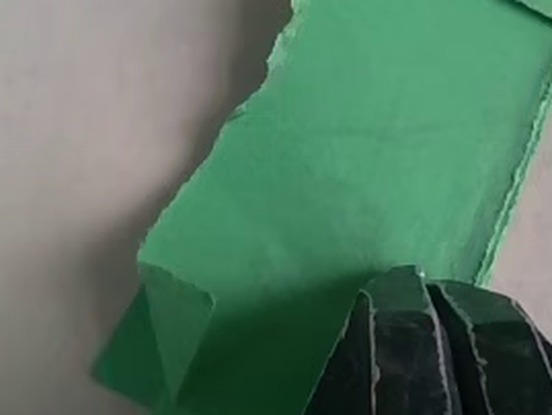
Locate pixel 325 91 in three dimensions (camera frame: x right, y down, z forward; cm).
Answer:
(0.7, -1.7, 11.6)

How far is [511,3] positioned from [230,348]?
0.07 m

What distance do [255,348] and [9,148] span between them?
4.4 centimetres

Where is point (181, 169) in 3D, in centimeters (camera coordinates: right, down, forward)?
(-1.3, -0.5, 11.3)

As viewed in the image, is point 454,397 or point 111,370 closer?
point 454,397

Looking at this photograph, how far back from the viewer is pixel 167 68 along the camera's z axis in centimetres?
11.9

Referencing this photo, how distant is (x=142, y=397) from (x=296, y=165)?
37 millimetres

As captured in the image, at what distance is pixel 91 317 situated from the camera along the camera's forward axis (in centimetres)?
10.7

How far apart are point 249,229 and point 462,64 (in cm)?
4.0

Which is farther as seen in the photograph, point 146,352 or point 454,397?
point 146,352

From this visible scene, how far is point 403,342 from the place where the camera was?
0.245ft

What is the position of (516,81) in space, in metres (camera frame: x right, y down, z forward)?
(0.036, -0.019, 0.116)

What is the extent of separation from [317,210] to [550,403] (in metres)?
0.05

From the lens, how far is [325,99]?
116mm

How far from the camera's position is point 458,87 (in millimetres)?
116

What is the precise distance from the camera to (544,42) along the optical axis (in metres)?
0.12

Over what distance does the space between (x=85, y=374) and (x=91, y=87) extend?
0.04 metres

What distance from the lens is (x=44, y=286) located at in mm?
108

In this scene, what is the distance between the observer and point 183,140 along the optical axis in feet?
0.38

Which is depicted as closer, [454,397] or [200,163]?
[454,397]

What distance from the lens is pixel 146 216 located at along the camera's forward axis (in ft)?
0.36
